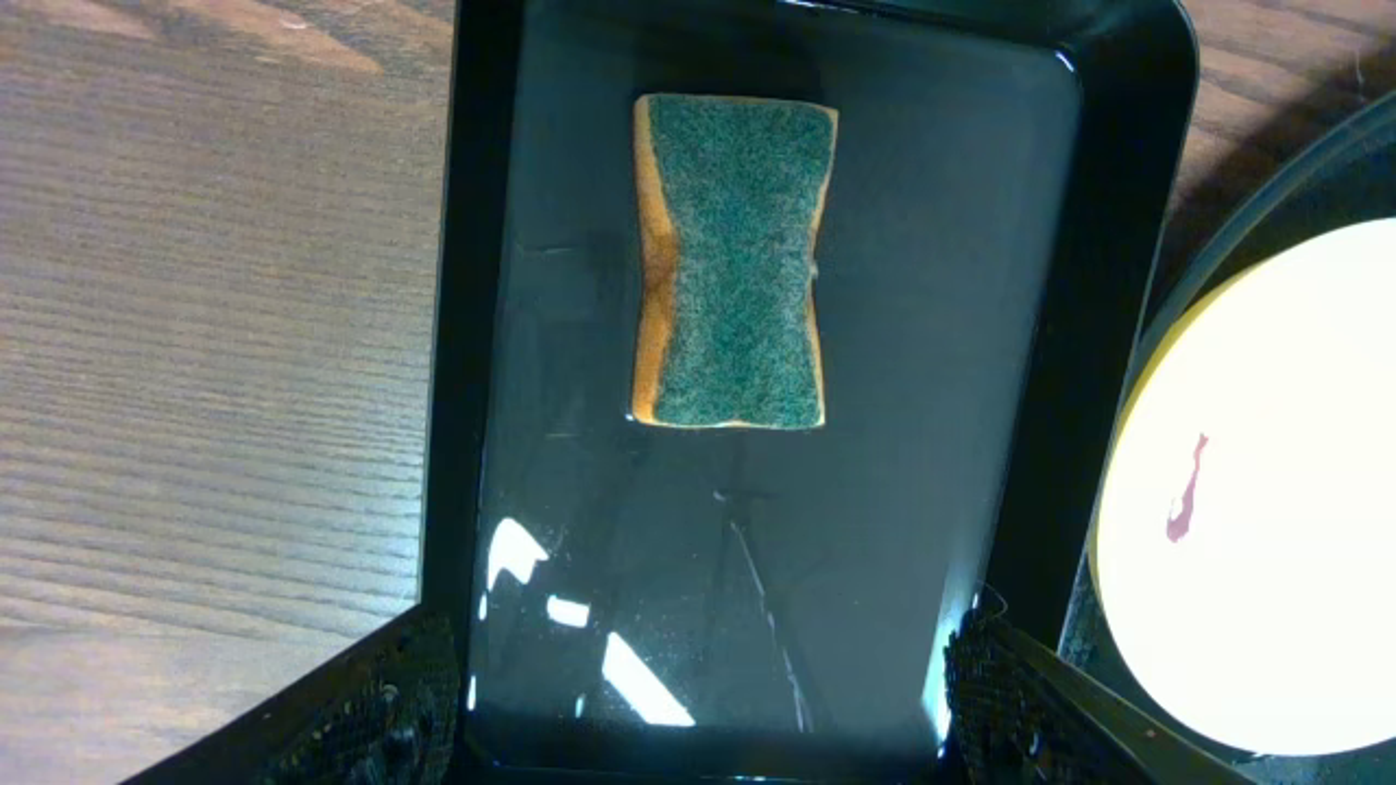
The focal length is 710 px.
- Which of the sponge or the rectangular tray is the shorter distance from the camera?
A. the rectangular tray
B. the sponge
- B
- What's the end-to-end length of the sponge?
A. 19.2 cm
B. 8.8 cm
C. 4.0 cm
D. 1.8 cm
- B
- Could you tell me whether the sponge would fit into a gap 7 cm wide?
A. No
B. Yes
- B
